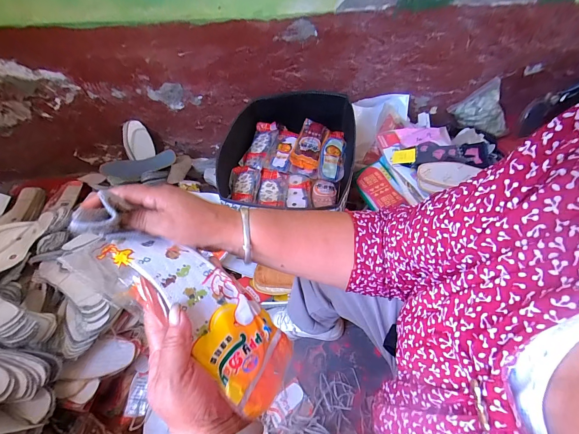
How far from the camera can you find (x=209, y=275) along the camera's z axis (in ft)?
0.929

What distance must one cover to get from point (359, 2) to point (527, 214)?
0.975m

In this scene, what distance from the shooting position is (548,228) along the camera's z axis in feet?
0.601

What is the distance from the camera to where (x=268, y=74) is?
103.4 cm

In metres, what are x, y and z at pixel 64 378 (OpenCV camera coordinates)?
(-0.478, 0.342, 0.613)

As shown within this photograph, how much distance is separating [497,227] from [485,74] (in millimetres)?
1313

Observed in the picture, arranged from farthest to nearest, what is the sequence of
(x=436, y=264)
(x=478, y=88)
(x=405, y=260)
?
(x=478, y=88) > (x=405, y=260) > (x=436, y=264)

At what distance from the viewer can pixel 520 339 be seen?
181 mm

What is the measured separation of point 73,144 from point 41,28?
15.41 inches

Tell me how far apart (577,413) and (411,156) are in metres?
0.597

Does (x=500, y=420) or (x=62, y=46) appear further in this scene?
(x=62, y=46)

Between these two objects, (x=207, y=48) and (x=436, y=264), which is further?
(x=207, y=48)

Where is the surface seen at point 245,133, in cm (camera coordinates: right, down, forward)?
(-15.5, -29.2, 101.1)

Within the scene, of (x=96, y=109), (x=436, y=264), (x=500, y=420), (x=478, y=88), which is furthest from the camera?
(x=478, y=88)

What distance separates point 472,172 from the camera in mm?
612

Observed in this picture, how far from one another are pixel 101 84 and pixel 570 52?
1.790 metres

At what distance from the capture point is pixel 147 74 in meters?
0.955

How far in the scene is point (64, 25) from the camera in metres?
0.828

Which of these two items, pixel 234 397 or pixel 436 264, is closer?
pixel 234 397

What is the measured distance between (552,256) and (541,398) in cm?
8.6

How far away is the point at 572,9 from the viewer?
1039mm

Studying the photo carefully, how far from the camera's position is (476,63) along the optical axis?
1136 millimetres

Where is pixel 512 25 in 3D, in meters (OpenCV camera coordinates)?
(0.797, -0.685, 1.033)
